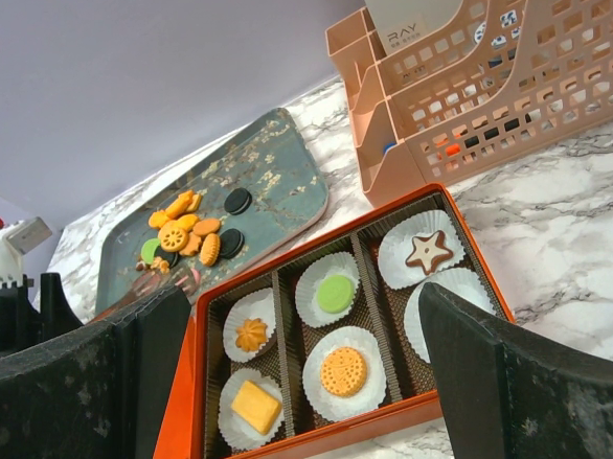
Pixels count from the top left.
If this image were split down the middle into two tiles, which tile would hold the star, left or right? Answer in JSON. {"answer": "right"}
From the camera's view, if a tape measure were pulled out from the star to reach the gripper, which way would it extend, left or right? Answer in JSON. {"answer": "left"}
